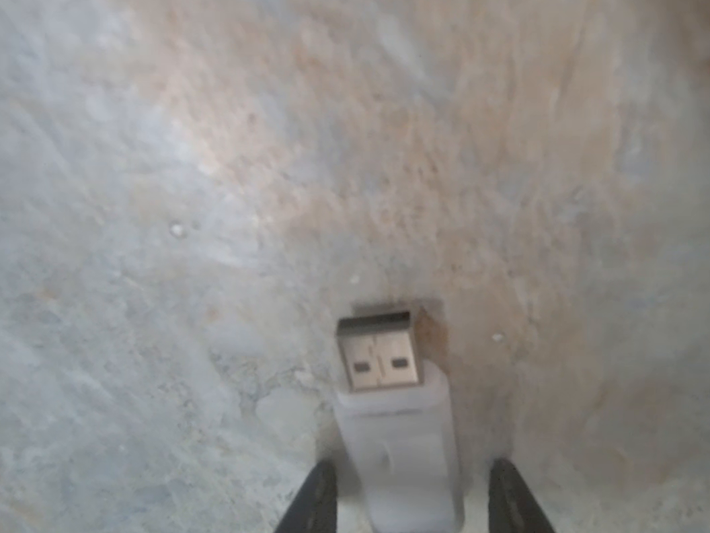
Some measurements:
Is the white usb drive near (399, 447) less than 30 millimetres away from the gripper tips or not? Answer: Yes.
